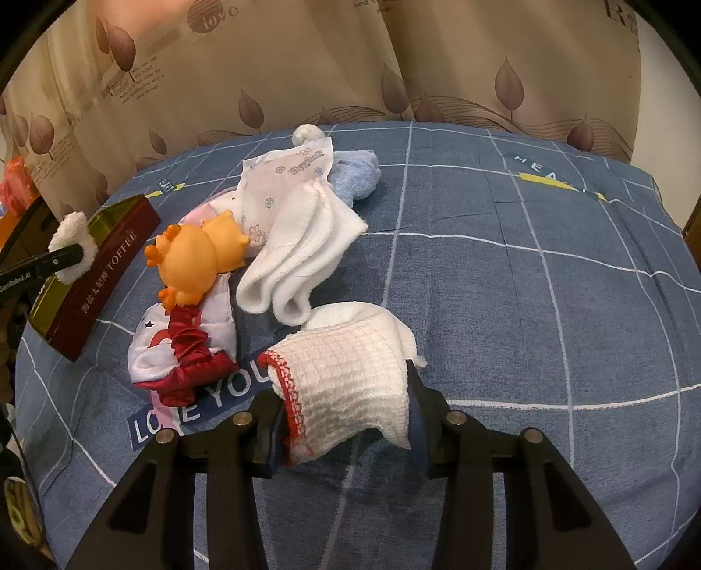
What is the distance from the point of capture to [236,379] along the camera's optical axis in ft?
0.496

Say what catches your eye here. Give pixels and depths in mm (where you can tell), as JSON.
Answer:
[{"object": "tin", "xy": [100, 281]}, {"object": "patterned pad packet", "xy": [285, 184]}, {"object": "red scrunchie", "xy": [188, 351], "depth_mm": 128}, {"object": "light blue cloth", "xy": [355, 176], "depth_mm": 209}, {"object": "folded white towel", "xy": [298, 254], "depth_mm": 128}, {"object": "orange toy", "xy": [195, 259], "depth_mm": 156}]

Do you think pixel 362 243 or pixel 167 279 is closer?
pixel 167 279

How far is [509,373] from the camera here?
128mm

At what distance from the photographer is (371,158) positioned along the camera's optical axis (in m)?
0.219

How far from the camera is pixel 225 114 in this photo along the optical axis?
391mm

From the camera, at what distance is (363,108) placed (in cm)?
36.7

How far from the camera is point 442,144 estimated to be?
0.978 ft

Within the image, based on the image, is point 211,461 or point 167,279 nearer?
point 211,461

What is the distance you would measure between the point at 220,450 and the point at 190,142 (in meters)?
0.632

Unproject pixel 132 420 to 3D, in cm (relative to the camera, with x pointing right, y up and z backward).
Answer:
(-15.6, -8.9, -13.2)

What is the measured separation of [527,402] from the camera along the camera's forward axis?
0.379 ft

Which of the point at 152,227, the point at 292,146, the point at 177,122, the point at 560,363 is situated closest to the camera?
the point at 560,363

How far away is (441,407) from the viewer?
8.1 cm

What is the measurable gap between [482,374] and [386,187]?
196 mm

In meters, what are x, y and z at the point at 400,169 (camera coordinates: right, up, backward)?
(0.057, 0.138, -0.268)

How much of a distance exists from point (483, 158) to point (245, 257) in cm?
29.1

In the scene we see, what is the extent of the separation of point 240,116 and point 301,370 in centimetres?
51.0
